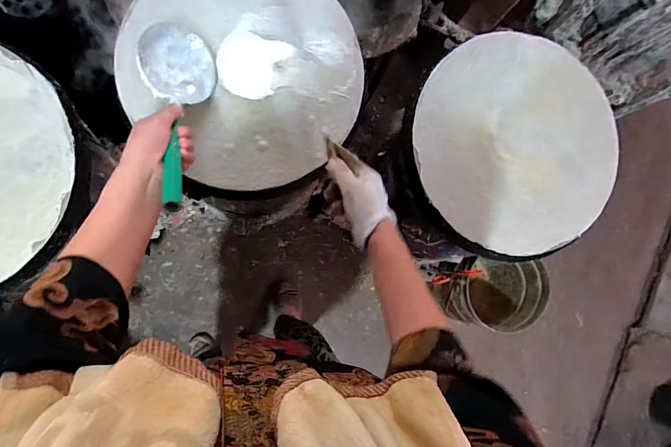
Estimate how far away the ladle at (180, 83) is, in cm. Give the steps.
Edges: (148, 27), (180, 209)
True size ~ 24.4 cm
Size in the image = sqrt((180 - 148)**2 + (209 - 27)**2) = 185 px
Focal length ~ 370 px
Distance from the camera = focal length * true size / size in the image = 370 * 24.4 / 185 = 48.8 cm
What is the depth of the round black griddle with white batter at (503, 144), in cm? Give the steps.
Edges: (514, 31), (514, 259)
True size ~ 40.8 cm
Size in the image = 259 - 31 = 228 px
Distance from the camera = focal length * true size / size in the image = 370 * 40.8 / 228 = 66.2 cm
